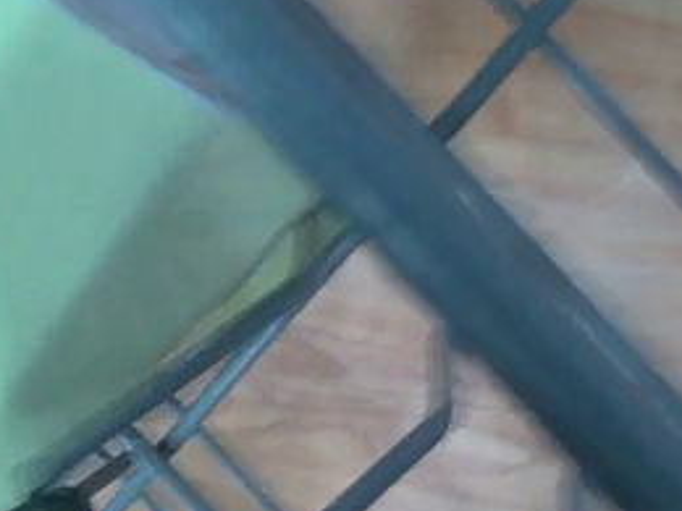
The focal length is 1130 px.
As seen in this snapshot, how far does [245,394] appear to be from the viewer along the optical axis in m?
0.298

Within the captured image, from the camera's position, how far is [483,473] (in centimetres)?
27.0

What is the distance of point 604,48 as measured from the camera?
22.8 cm

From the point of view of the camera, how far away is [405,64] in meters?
0.249

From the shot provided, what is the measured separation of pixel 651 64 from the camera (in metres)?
0.224

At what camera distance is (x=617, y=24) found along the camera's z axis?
0.739 ft

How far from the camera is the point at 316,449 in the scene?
0.961 feet
